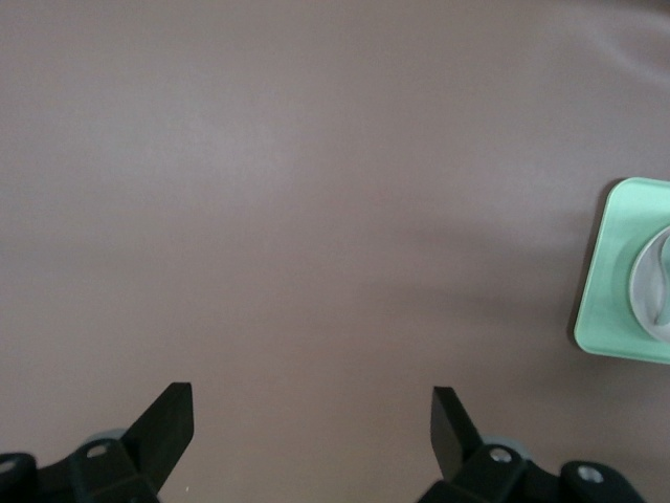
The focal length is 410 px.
Is the camera more than 30cm away from the tray at 612,284? Yes or no?

Yes.

Does the gap between the lens and the surface at 99,264 exceed 46cm? Yes or no?

Yes.

Depth estimate for the surface at 86,379, please. I need it in centimetres. Round it.

Estimated at 64cm.

depth from camera for the surface at 332,64
I need it in centimetres. Round it.

Maybe 56cm.

how far away is the surface at 289,49 from the camera in this shot
I need it in centimetres. Round it.

Roughly 56cm.

Distance of the surface at 61,141 from the lens in centimetres? Round it.

Its depth is about 58cm.

